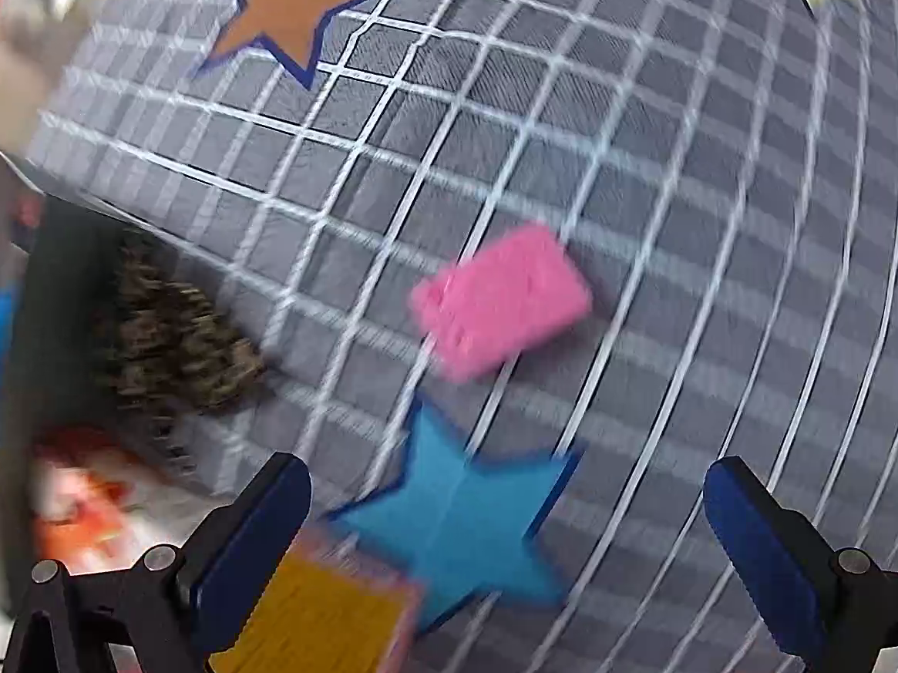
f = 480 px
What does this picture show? It shows a gripper above a grey and white checked surface holding a pink block, star shapes and a few other colourful items.
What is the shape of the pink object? A rectangular block
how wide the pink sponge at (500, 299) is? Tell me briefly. About 47 millimetres.
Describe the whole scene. Two dark gripper fingers with blue inner pads reach in over a grey surface with a white grid pattern. A pink block that looks like a sponge lies near the middle, with a blue star below it and part of an orange star at the top. On the left are a bunched brown patterned item and some blurry red and white things, and a yellow object with a pink edge sits near the bottom.
